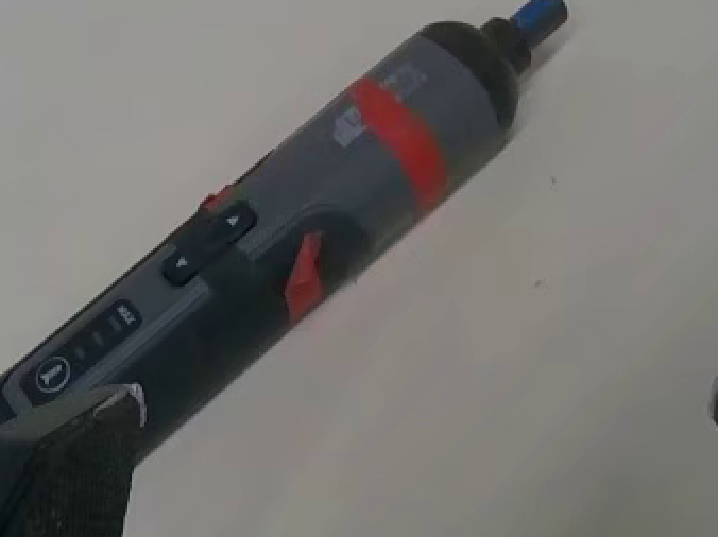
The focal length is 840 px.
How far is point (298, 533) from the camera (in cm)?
18.0
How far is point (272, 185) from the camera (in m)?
0.193
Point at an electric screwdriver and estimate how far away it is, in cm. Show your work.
Pixel: (279, 238)
Endpoints: (235, 182), (328, 292)
Size in the image = sqrt((328 - 235)^2 + (292 - 182)^2) = 144 px
True size: about 3.4 cm
Depth = focal length * true size / size in the image = 840 * 3.4 / 144 = 19.8 cm
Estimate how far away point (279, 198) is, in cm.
19.2
